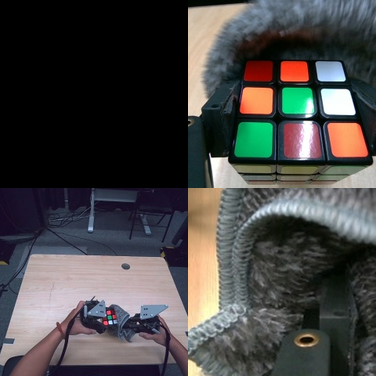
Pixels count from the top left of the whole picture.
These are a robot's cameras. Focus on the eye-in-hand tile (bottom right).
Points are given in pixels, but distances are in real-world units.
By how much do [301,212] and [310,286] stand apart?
0.029m

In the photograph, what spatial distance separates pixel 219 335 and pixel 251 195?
0.045m

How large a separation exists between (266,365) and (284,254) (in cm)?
3.6

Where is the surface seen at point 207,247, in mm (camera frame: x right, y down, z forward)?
(-68, -33, 293)

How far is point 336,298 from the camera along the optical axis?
3.22 inches

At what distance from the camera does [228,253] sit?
10.5 cm

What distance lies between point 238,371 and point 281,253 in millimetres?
40

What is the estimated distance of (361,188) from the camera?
0.243 feet

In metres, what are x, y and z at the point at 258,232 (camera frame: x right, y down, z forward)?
(-0.007, -0.015, 0.094)

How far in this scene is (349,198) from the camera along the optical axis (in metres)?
0.075

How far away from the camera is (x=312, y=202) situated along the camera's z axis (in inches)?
3.13

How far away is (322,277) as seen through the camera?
0.095 metres

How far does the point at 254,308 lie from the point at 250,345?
0.046 ft

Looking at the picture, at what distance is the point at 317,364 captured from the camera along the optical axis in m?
0.061

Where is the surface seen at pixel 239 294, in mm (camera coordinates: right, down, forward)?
(-14, 4, 105)

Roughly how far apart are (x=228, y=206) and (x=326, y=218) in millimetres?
36

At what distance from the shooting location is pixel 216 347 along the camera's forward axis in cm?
9.8

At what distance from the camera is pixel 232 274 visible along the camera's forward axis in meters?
0.106
